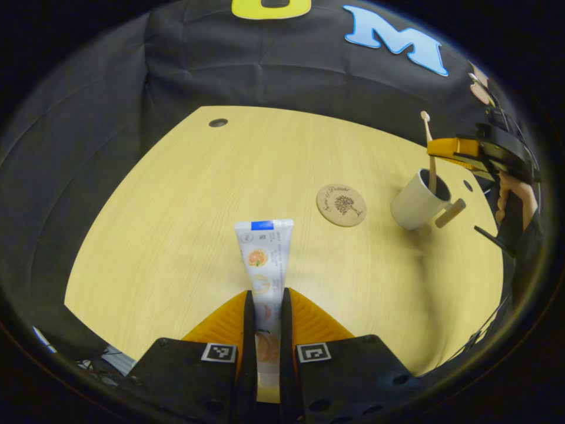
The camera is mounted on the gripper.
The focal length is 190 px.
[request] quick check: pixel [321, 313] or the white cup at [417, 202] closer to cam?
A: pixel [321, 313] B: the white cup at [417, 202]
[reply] A: pixel [321, 313]
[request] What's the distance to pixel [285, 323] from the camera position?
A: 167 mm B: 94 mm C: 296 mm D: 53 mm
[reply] B: 94 mm
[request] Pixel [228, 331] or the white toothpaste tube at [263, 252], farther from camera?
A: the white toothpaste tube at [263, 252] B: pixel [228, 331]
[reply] A: the white toothpaste tube at [263, 252]
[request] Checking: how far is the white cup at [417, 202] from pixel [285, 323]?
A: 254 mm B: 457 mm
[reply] A: 254 mm
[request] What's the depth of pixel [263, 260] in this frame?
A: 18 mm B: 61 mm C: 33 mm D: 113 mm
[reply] D: 113 mm
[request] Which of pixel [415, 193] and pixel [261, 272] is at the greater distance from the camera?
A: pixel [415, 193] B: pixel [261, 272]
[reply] A: pixel [415, 193]
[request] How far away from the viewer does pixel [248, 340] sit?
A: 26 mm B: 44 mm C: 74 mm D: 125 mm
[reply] C: 74 mm
